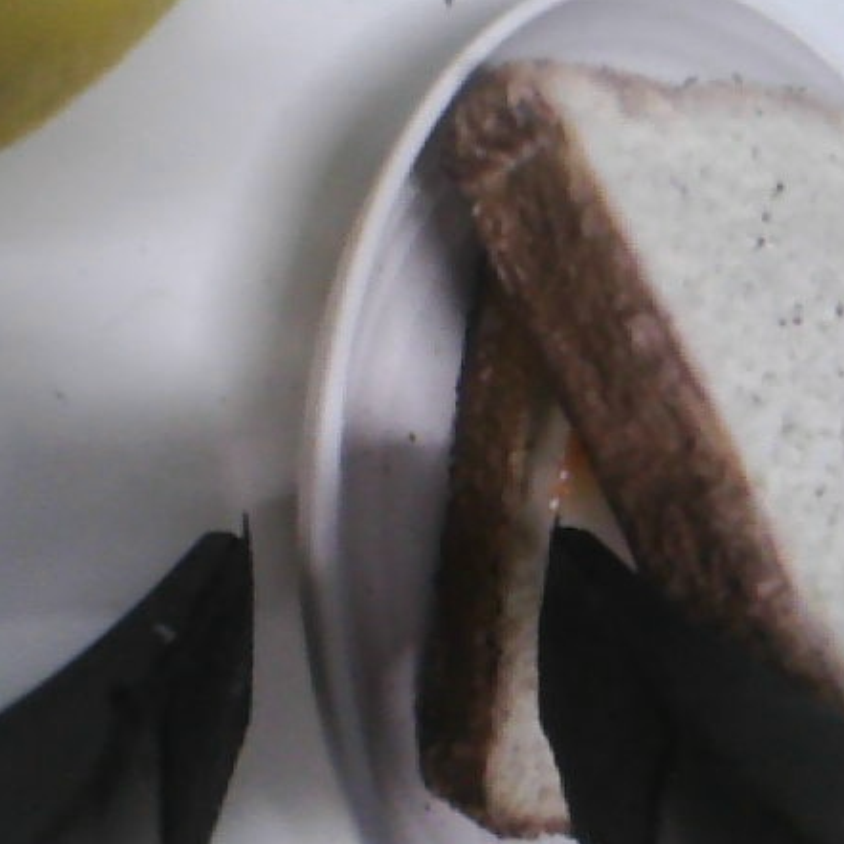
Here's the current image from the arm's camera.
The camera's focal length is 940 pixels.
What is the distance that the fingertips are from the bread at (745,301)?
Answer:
approx. 6.8 centimetres
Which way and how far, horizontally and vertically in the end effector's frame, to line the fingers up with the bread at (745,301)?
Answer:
right 5.0 centimetres and up 3.5 centimetres
